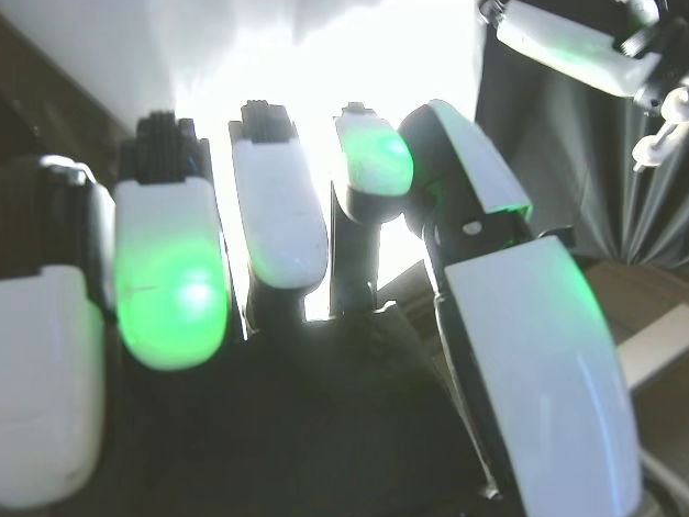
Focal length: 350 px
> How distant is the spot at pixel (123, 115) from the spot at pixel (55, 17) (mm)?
103 mm
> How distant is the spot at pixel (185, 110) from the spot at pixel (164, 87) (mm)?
32 mm
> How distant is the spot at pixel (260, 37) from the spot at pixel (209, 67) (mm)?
69 mm
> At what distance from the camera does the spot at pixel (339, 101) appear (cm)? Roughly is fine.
49 cm
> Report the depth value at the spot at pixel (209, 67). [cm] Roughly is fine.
40 cm
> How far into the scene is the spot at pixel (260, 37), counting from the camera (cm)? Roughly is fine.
40 cm
